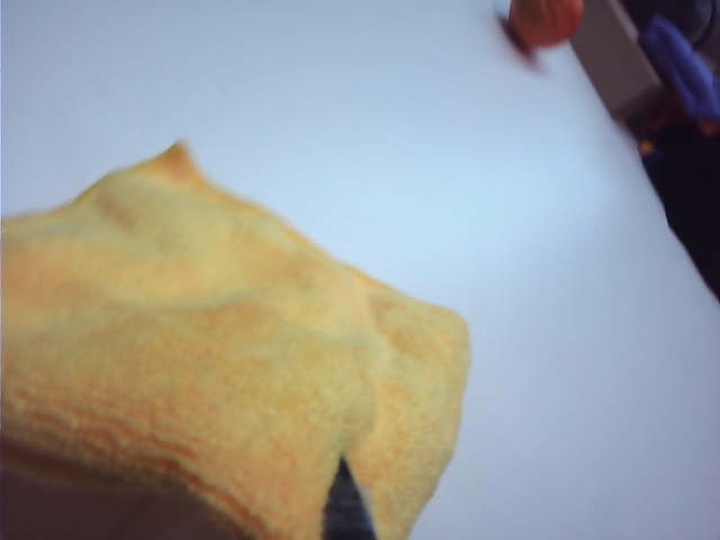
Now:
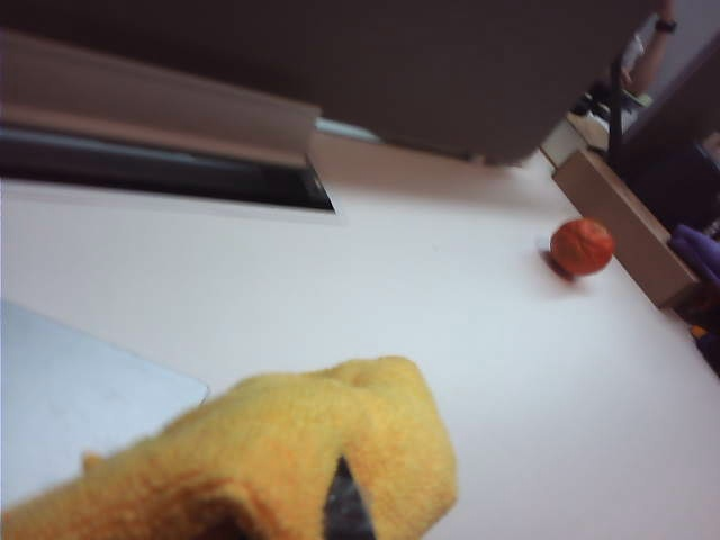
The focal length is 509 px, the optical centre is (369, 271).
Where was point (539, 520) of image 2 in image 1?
[450, 263]
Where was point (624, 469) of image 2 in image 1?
[553, 242]
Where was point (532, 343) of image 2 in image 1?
[473, 96]
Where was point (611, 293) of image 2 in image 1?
[567, 83]
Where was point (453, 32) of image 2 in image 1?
out of view
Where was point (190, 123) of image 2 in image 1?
out of view
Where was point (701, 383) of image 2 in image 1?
[640, 191]
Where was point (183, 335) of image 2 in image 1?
out of view
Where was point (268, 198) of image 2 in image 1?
out of view
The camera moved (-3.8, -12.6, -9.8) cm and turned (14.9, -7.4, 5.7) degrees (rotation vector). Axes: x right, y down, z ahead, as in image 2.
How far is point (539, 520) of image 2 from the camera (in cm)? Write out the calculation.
In image 1: (450, 263)
Lens distortion: small
Without the rotation = (450, 263) rotated by (-14.9, 7.4, -5.7) degrees = (528, 388)
Disparity in y = 388 - 520 = -132 px
Pixels from centre = 388 - 271 = 117 px
Depth = (focal length * move down - pixels from centre * move ahead) / disparity = (509 * (-12.6) - 117 * (-9.8)) / (-132) = (-6413.4 - (-1146.6)) / (-132) = -5266.8 / (-132) = 39.9 cm
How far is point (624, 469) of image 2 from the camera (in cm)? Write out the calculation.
In image 1: (553, 242)
Lens distortion: small
Without the rotation = (553, 242) rotated by (-14.9, 7.4, -5.7) degrees = (638, 355)
Disparity in y = 355 - 469 = -114 px
Pixels from centre = 355 - 271 = 84 px
Depth = (focal length * move down - pixels from centre * move ahead) / disparity = (509 * (-12.6) - 84 * (-9.8)) / (-114) = (-6413.4 - (-823.2)) / (-114) = -5590.2 / (-114) = 49.0 cm
